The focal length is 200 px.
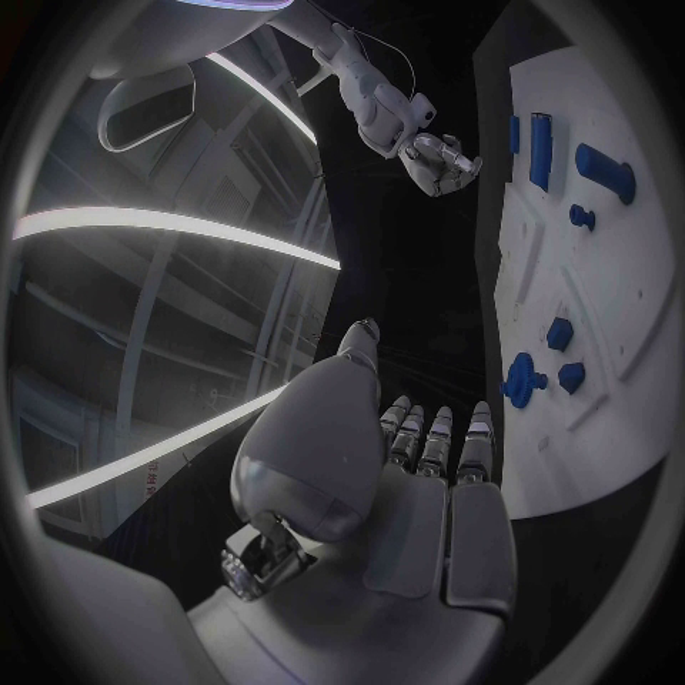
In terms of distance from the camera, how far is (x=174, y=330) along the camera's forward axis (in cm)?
162.5

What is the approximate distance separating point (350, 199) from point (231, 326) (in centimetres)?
176.2

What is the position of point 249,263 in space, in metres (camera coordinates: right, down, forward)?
(-1.224, -0.812, 2.184)

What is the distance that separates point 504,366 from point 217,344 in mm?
2565

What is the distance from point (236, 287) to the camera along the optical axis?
2.113 m

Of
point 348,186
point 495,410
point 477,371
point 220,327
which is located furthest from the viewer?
point 220,327

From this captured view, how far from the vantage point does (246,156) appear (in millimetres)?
1963

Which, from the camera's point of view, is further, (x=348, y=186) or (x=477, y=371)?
(x=348, y=186)

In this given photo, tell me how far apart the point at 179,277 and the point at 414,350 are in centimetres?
229.9

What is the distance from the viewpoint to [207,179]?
166.9cm

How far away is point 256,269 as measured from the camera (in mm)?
2277

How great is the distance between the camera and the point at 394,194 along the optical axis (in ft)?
4.025

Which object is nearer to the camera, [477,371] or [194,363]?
[477,371]

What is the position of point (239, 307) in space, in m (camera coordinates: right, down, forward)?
(-1.335, -0.358, 2.183)

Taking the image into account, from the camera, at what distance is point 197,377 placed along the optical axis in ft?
6.253

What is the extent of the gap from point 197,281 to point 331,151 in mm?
1742

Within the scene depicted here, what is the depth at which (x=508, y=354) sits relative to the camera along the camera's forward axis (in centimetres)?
24.6
